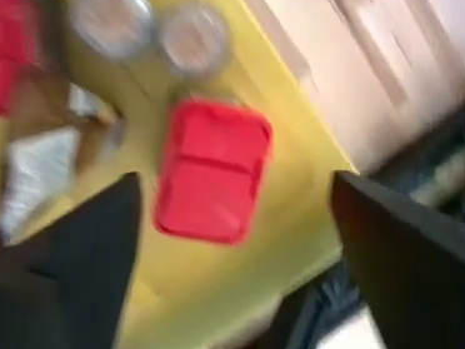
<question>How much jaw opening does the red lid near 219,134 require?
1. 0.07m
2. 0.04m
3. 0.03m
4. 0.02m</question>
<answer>2</answer>
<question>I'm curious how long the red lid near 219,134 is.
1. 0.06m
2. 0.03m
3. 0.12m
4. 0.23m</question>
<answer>1</answer>
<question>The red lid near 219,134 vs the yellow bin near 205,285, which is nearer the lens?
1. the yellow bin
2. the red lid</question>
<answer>2</answer>
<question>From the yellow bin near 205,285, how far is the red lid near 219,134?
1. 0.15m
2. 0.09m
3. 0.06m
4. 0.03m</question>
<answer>1</answer>
